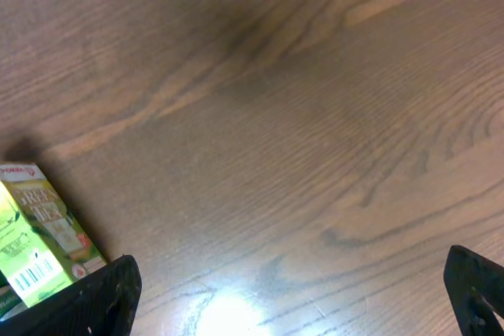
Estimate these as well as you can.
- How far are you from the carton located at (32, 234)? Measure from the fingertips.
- Roughly 9.6 inches.
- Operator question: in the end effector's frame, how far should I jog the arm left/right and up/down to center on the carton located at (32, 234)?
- 7.9 inches to the left, 3.0 inches down.
